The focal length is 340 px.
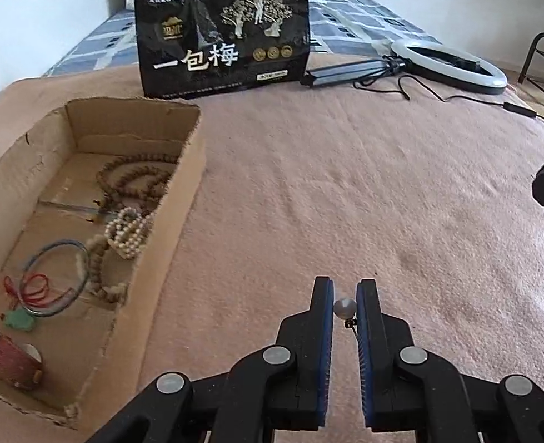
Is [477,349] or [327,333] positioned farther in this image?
[477,349]

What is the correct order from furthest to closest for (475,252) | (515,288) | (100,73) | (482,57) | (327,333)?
1. (482,57)
2. (100,73)
3. (475,252)
4. (515,288)
5. (327,333)

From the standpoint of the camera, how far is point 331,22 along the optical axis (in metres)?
0.819

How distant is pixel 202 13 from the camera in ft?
1.201

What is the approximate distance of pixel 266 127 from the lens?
37.7 cm

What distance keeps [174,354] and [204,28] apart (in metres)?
0.368

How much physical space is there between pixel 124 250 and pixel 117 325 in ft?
0.341

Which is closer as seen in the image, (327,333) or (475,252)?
(327,333)

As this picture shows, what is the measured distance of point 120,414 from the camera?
6.4cm

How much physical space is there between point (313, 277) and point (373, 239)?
0.206ft

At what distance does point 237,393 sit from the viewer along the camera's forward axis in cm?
7.1

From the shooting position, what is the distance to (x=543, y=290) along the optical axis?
0.222m

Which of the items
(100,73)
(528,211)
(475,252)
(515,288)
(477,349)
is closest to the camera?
(477,349)

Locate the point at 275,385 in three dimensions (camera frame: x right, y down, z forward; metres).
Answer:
(-0.001, 0.040, 0.077)

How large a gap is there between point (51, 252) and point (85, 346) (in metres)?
0.092

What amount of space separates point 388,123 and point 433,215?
16.6 centimetres

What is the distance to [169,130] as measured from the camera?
11.88 inches

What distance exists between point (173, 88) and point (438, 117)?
0.363 metres

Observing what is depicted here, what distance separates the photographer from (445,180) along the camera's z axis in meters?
0.320

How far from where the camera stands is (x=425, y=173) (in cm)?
32.7

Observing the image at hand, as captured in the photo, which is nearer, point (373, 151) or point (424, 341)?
point (424, 341)

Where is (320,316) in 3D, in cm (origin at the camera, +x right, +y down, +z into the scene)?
(1.4, 2.8, 9.8)

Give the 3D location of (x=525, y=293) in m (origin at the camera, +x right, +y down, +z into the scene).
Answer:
(0.204, 0.064, 0.221)
